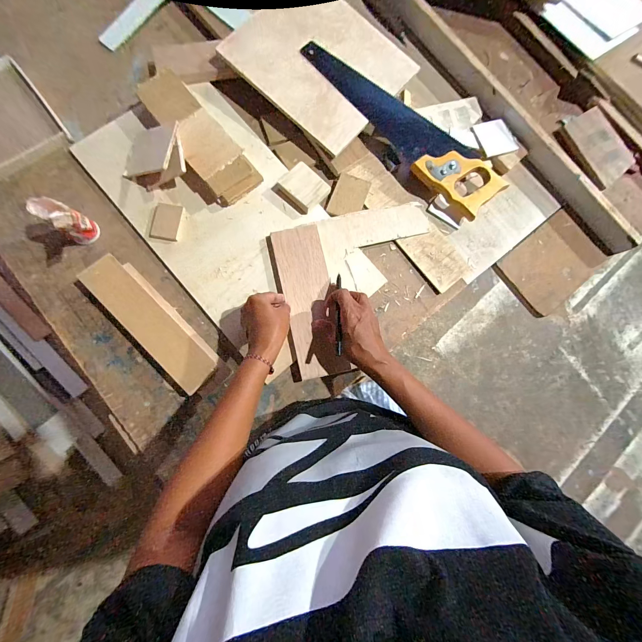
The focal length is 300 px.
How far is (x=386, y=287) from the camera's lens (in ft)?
1.63

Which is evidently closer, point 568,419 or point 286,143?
point 286,143

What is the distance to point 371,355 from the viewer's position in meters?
0.39

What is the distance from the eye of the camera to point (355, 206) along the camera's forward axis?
50.8cm

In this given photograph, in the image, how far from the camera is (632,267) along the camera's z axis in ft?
4.76

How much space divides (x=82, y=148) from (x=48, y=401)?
1.01 meters

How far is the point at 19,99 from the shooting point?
0.47 meters

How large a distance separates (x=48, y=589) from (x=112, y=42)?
1.58 m

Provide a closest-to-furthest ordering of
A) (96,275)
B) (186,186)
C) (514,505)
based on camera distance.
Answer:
(514,505), (96,275), (186,186)

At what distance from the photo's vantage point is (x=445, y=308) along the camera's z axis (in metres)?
1.33

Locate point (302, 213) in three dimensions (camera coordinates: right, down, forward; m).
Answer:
(-0.030, -0.181, 0.497)

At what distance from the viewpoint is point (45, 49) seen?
507 mm

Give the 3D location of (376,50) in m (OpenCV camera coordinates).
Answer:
(0.097, -0.472, 0.516)

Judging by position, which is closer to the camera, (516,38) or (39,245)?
(39,245)

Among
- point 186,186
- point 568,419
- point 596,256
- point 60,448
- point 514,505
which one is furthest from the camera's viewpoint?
point 568,419

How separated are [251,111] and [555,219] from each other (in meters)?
0.58

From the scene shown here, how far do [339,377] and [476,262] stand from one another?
12.28 inches

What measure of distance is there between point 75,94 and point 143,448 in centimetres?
58.8

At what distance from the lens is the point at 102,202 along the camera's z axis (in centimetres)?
47.6

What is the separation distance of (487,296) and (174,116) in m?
1.32

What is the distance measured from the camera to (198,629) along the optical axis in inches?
6.60

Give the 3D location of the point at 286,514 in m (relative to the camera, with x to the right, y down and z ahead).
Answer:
(-0.025, 0.140, 0.214)

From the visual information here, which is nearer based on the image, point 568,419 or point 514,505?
point 514,505
